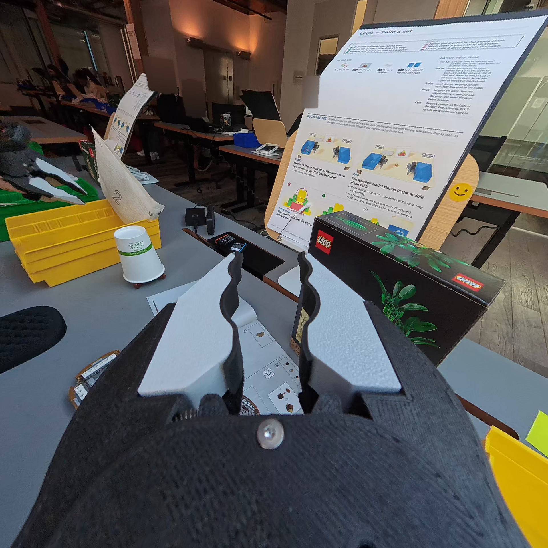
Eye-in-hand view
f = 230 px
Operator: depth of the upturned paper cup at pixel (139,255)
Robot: About 0.507 metres
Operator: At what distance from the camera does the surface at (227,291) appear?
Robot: About 0.100 metres
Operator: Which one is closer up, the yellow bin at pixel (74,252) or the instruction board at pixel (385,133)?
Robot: The instruction board
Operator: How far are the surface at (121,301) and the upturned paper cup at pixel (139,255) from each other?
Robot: About 0.110 metres
